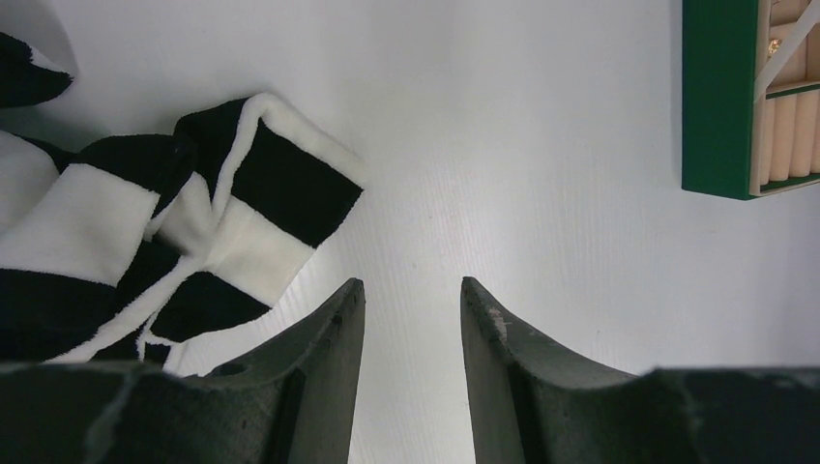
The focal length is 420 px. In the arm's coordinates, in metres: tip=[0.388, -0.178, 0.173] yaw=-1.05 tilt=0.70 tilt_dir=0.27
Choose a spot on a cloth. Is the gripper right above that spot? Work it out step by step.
Cloth: pixel (166, 227)
Going straight down, the gripper lands at: (367, 213)
Gap right in the image ≈ -0.119 m
Gap up in the image ≈ 0.003 m
Image right, in the arm's axes = (cos(yaw), sin(yaw)) = (cos(-1.05), sin(-1.05)) = (0.498, -0.867)
Image up, in the arm's axes = (-sin(yaw), cos(yaw)) = (0.867, 0.498)
Move = gap right · image right + gap up · image up = -0.119 · (0.498, -0.867) + 0.003 · (0.867, 0.498) = (-0.057, 0.105) m
Target = tip + move = (0.388, -0.178) + (-0.057, 0.105) = (0.331, -0.073) m
Length of the move = √((-0.057)² + 0.105²) = 0.119 m
Lined up (within 0.02 m)? 0.119 ≥ 0.02, so no
